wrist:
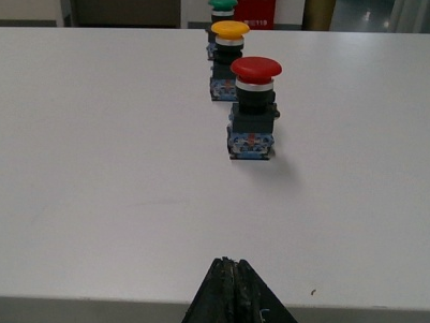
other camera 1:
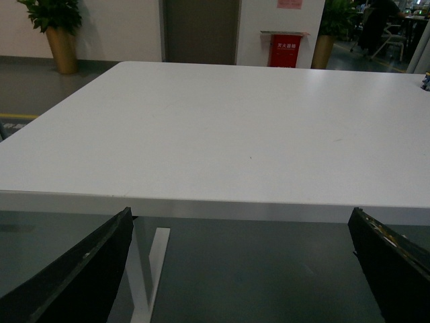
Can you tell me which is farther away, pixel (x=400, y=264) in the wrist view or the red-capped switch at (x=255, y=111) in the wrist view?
The red-capped switch at (x=255, y=111) in the wrist view lies farther out.
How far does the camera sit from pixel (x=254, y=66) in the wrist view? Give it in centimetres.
It's about 32 cm away.
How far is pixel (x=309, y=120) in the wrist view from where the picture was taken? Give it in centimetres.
43 cm, roughly.
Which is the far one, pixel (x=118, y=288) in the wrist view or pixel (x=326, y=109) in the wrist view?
Pixel (x=326, y=109) in the wrist view, it's more distant.
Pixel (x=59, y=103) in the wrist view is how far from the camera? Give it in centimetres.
Close to 45 cm.
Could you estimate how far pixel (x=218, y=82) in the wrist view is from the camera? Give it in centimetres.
Pixel (x=218, y=82) in the wrist view sits about 46 cm away.
